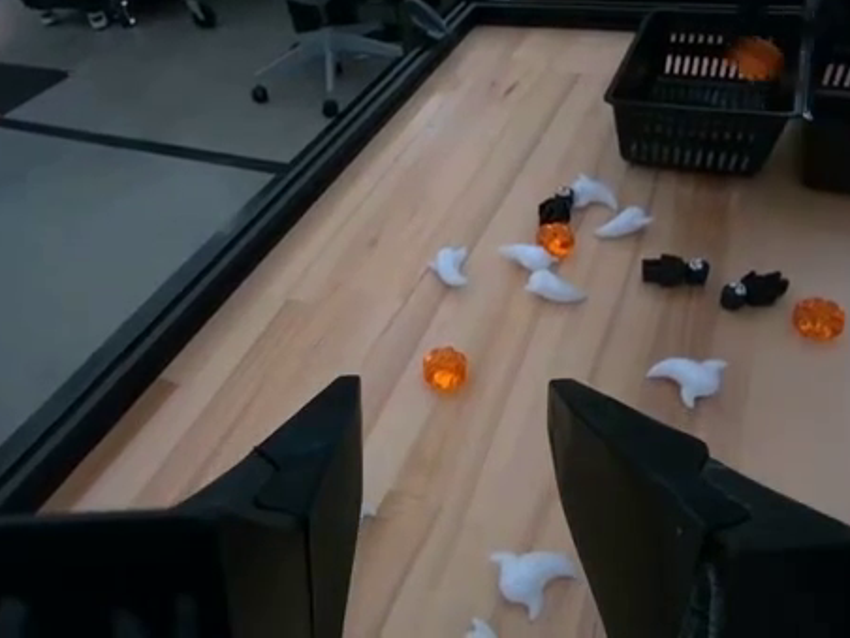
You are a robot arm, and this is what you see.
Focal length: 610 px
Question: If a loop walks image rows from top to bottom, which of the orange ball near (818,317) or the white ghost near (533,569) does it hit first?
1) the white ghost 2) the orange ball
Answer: 2)

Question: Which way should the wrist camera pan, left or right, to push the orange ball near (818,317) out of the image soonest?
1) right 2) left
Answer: 2)

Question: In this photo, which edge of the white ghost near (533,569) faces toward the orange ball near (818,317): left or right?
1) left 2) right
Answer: 2)

